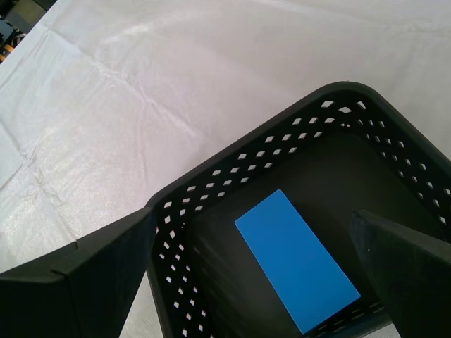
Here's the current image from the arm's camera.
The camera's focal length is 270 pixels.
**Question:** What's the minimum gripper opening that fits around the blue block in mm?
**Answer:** 42

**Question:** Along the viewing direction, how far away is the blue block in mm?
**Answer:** 178

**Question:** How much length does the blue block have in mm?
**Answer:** 83

